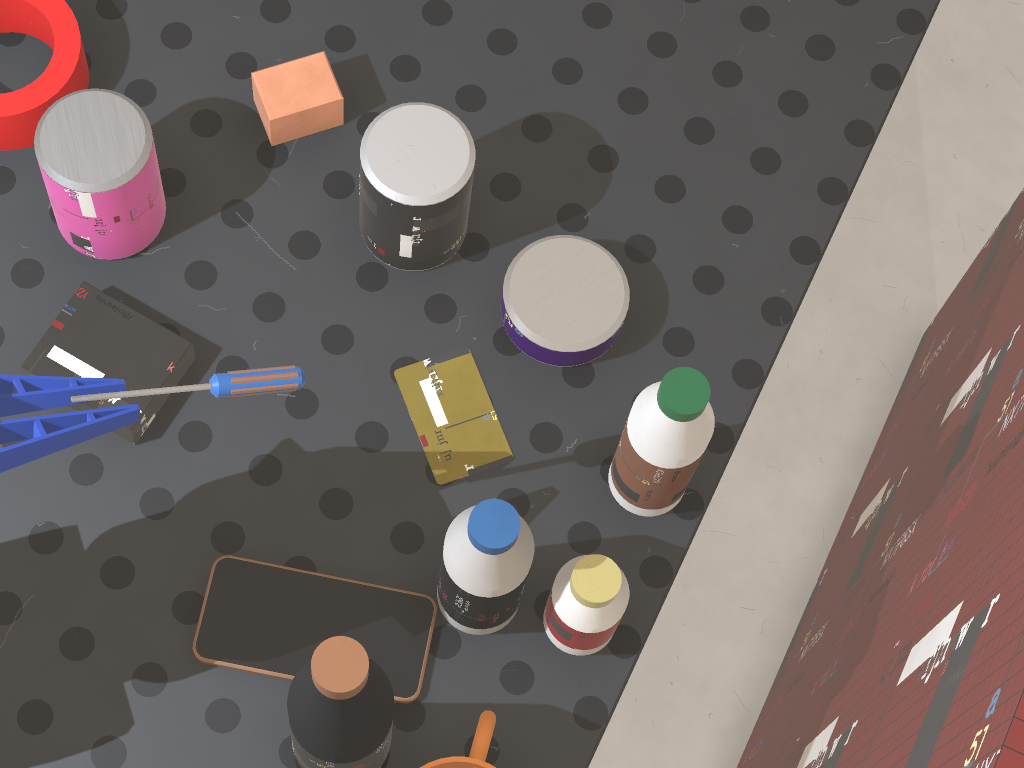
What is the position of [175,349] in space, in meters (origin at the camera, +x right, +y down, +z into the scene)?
(-0.219, -0.022, 1.333)

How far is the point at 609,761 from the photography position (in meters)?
1.948

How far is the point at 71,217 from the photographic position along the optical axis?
4.352ft

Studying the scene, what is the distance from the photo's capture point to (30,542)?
130.9 cm

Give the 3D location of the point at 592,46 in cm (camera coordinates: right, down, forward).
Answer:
(5.8, -24.2, 147.0)

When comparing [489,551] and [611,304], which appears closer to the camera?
[489,551]

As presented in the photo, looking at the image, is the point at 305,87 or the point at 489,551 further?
the point at 305,87

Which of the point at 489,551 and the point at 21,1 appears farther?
the point at 21,1

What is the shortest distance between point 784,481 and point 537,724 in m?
0.822

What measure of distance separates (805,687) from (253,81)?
683 millimetres

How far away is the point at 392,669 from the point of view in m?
1.288

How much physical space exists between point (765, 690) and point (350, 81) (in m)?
0.825

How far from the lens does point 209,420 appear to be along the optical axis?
53.04 inches

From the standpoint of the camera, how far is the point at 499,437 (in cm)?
135.7

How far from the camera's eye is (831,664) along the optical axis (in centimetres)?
158.2

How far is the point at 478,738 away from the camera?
1.217 metres

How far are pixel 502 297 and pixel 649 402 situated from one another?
7.02 inches

